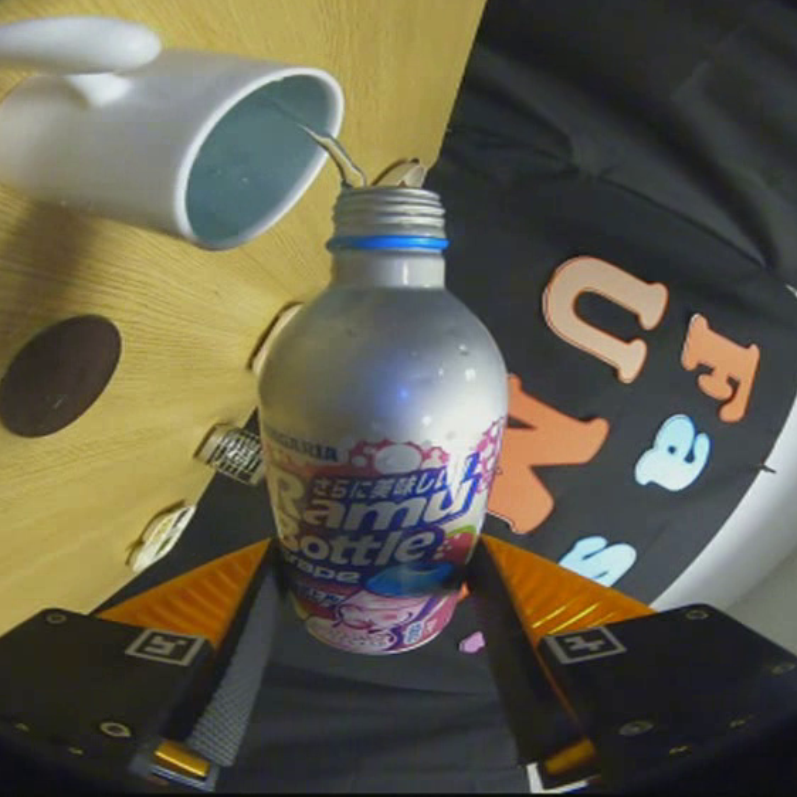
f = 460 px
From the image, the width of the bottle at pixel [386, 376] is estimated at 2 inches.
